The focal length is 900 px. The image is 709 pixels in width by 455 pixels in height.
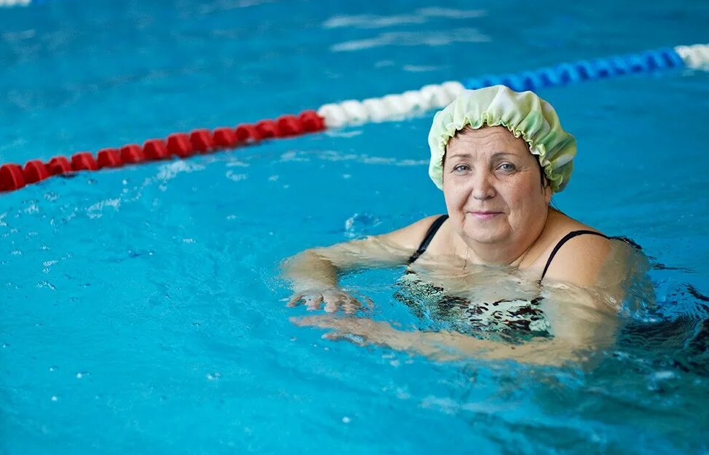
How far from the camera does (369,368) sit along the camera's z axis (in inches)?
135

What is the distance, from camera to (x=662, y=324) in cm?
347

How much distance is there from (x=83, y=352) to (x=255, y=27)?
6.78 metres

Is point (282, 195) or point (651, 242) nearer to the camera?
point (651, 242)

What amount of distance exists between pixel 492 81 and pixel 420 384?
4495 millimetres

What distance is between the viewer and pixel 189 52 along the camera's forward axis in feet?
29.5

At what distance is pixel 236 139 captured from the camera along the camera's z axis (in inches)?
257

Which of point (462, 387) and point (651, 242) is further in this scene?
point (651, 242)

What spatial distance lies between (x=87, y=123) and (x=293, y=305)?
4004mm

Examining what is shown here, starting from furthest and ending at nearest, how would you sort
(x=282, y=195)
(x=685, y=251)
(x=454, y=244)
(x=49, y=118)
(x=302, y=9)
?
1. (x=302, y=9)
2. (x=49, y=118)
3. (x=282, y=195)
4. (x=685, y=251)
5. (x=454, y=244)

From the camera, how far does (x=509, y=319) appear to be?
3.49m

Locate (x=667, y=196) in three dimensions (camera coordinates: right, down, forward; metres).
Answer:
(1.84, -0.18, 5.28)

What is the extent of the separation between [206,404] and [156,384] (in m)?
0.26

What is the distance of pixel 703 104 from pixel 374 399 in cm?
466

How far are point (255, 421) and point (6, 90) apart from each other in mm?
5691

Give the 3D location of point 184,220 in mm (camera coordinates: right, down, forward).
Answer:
(-973, -42, 5172)

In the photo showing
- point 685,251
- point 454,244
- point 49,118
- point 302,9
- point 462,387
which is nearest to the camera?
point 462,387

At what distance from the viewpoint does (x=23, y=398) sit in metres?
3.44

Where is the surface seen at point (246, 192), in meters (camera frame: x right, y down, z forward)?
(-0.68, -0.22, 5.64)

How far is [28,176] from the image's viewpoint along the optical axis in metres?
5.81

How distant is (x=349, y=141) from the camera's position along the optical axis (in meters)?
6.52

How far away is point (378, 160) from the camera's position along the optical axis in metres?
6.11

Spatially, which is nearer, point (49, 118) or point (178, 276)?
point (178, 276)
